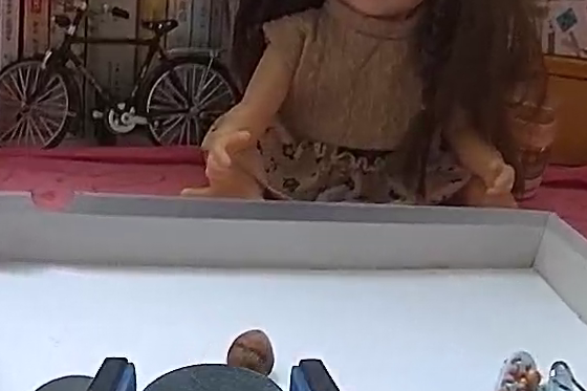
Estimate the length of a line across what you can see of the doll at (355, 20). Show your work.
True size ≈ 18.5 cm
Edge pixels: (235, 17), (539, 26)
Apparent size = √((539 - 235)² + (26 - 17)²) = 304 px
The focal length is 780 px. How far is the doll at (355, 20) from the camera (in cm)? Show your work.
Depth = focal length × true size / apparent size = 780 × 18.5 / 304 = 47.5 cm
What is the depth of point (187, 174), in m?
0.496
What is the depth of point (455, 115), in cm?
44.4
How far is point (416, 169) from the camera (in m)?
0.456
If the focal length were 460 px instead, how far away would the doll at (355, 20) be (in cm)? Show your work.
Depth = focal length × true size / apparent size = 460 × 18.5 / 304 = 28.0 cm
